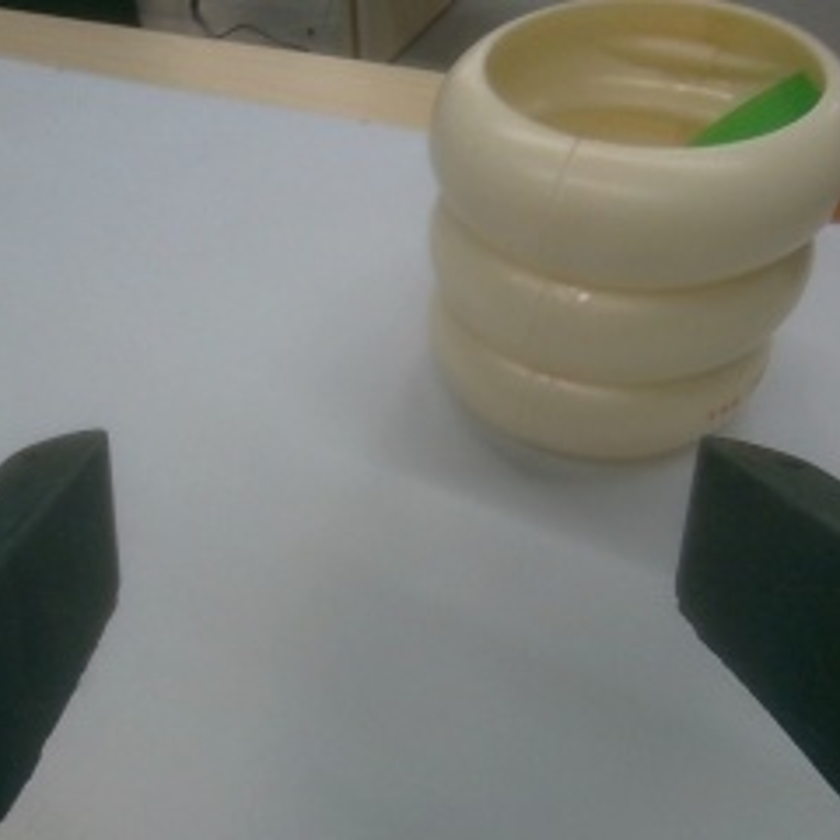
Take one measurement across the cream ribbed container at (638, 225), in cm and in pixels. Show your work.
Physical size ≈ 9.2 cm
Opposite edges: (432, 231), (817, 231)
Apparent size = 817 - 432 = 385 px
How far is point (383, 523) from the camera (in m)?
0.227
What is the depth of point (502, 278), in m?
0.193
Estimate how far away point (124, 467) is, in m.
0.248
